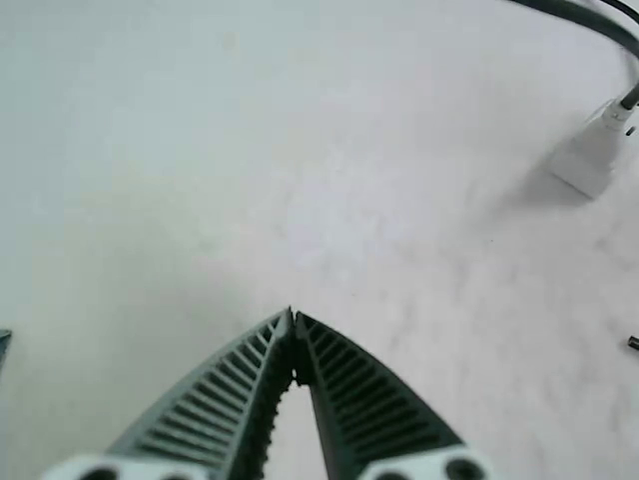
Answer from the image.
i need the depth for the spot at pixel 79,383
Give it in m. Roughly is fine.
0.20

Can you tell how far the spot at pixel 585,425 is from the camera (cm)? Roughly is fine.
17

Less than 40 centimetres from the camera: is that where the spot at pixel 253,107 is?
Yes

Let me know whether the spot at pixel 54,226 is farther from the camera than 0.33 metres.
No

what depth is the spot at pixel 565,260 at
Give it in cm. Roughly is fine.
20

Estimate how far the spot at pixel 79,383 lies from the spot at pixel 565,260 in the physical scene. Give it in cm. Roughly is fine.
22

